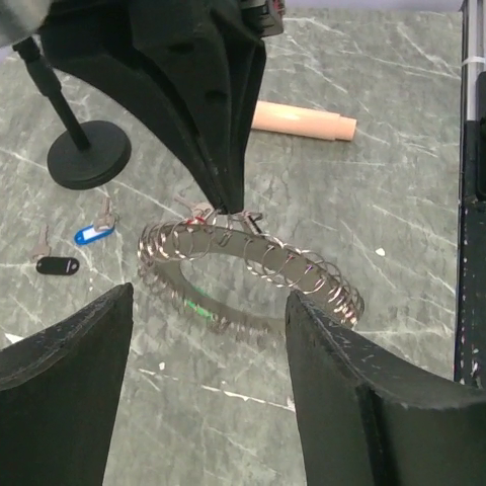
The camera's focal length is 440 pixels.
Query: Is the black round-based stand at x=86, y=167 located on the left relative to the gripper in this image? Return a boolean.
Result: true
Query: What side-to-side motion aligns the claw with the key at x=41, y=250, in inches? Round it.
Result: left by 8
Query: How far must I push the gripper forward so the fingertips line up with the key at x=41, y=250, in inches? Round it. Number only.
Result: 9
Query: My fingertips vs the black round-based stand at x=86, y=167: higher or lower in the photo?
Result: lower
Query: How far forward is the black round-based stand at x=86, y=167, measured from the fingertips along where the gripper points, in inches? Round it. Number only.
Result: 13
